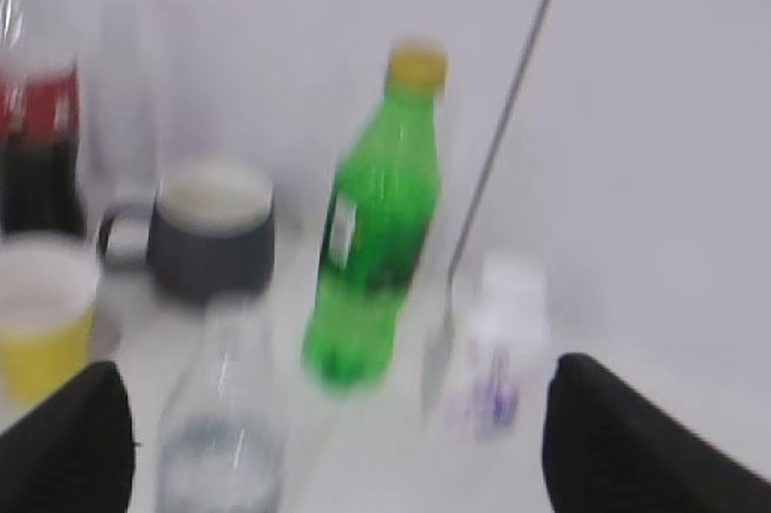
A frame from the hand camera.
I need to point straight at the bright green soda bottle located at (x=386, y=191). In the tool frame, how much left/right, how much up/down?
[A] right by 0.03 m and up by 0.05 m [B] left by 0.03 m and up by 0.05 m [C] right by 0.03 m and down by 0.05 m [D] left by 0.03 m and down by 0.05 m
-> C
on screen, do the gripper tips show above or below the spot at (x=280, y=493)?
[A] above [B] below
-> A
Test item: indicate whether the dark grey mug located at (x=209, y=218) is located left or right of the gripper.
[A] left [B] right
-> A
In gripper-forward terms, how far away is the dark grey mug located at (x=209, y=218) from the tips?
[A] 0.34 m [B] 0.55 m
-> A
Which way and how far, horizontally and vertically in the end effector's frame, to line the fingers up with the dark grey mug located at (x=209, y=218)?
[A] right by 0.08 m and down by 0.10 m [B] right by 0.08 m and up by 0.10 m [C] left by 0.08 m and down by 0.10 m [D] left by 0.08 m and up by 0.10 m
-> C
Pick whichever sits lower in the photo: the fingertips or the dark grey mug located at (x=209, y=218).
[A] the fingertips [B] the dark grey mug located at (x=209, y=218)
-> A
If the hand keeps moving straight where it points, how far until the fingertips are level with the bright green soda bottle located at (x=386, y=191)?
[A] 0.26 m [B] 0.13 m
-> A
